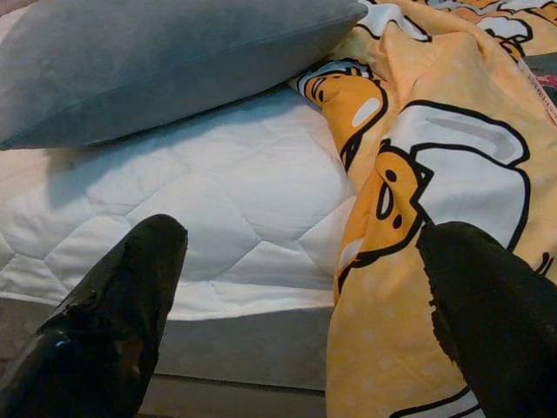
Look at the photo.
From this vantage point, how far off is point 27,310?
42.4 centimeters
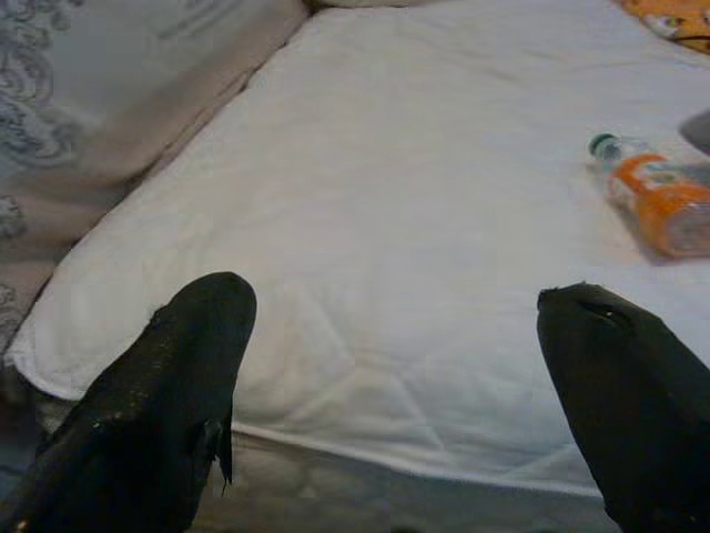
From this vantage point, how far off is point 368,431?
35.3 centimeters
